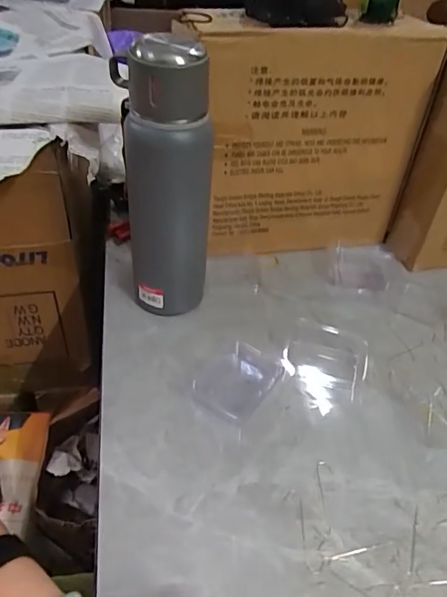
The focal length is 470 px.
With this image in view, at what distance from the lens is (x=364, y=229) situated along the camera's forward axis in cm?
65.9

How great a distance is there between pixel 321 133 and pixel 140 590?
48.4 cm

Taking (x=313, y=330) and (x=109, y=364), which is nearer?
(x=109, y=364)

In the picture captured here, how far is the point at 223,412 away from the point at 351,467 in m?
0.124

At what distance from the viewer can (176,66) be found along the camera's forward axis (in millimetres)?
373

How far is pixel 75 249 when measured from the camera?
67.1cm

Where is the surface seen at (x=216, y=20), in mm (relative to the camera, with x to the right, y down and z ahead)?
(-8, -300, 511)

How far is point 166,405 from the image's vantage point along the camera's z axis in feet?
1.487

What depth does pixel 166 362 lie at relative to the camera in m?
0.491

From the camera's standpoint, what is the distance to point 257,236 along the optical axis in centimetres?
63.2

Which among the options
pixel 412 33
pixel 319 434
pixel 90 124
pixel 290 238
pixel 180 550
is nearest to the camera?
pixel 180 550

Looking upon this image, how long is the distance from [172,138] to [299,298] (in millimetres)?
267

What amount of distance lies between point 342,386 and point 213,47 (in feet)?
1.201

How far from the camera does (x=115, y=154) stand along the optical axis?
0.758 m

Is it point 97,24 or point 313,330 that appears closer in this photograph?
point 313,330

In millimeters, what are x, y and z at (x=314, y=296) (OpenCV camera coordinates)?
(114, -2, 592)

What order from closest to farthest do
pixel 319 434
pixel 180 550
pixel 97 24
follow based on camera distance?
pixel 180 550 → pixel 319 434 → pixel 97 24

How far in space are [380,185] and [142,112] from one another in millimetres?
347

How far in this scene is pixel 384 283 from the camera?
608mm

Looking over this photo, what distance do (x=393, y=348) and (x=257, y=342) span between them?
155 millimetres

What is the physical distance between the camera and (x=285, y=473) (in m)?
0.410

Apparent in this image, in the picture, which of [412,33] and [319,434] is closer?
[319,434]

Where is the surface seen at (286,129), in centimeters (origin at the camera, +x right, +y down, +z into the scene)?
(7.1, -19.2, 53.7)
